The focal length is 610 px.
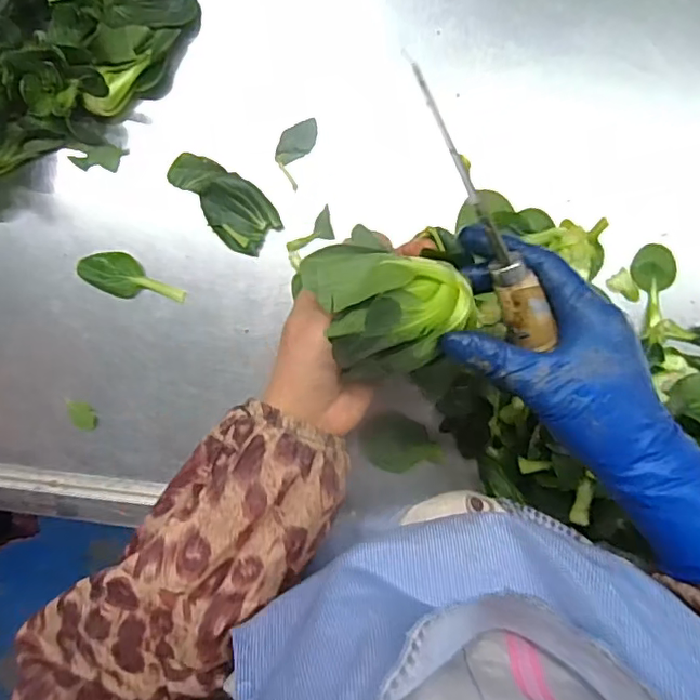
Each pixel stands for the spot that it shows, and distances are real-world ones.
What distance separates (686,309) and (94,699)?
0.439 m

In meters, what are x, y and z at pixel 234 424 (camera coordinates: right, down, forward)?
(-0.065, 0.040, 0.331)

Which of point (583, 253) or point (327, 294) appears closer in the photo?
point (327, 294)

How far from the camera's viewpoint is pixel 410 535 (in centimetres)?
31.3

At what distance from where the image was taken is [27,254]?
47.2 cm

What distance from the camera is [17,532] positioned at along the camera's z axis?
0.744 meters

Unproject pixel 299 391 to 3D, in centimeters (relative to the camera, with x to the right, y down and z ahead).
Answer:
(-2.9, 2.1, 32.4)

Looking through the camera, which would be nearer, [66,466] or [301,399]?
[301,399]

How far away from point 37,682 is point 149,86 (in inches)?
15.68

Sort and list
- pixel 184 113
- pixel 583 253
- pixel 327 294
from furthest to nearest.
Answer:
pixel 184 113 → pixel 583 253 → pixel 327 294

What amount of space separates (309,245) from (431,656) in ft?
0.982

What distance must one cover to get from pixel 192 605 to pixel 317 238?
10.45 inches

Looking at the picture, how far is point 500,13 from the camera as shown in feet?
1.466

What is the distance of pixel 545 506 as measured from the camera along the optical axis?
17.06 inches

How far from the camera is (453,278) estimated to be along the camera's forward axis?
0.308 meters

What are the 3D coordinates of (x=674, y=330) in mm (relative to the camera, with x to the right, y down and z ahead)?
(223, -16, 448)

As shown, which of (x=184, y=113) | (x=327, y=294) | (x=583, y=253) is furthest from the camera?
(x=184, y=113)

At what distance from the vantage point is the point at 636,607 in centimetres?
26.6

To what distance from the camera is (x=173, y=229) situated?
18.29 inches

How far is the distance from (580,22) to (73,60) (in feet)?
1.228

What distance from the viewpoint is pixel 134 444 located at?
0.465 metres

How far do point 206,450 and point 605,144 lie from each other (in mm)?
349
